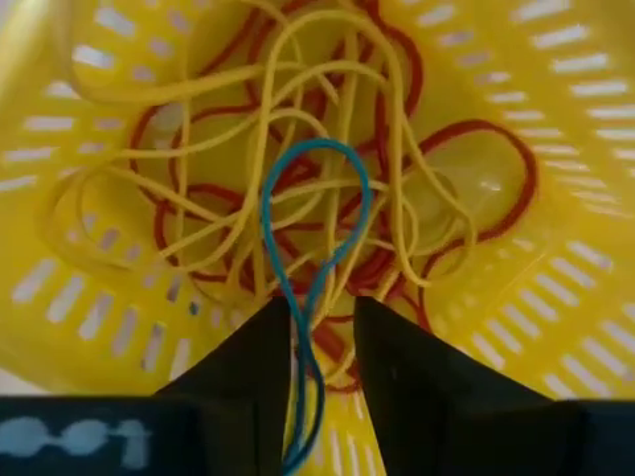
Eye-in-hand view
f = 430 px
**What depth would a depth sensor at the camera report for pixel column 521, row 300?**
139 millimetres.

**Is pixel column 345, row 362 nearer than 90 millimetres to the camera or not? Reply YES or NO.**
NO.

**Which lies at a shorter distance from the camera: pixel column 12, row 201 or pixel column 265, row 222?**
Pixel column 12, row 201.

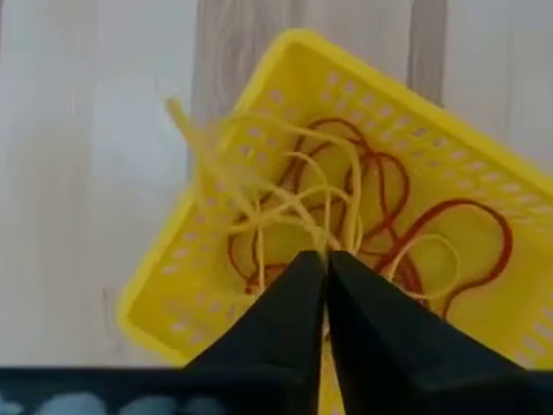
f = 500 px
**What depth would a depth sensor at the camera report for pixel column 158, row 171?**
216 millimetres.

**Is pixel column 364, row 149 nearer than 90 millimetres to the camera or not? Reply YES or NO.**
NO.

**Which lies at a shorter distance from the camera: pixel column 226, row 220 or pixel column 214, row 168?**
Pixel column 214, row 168.

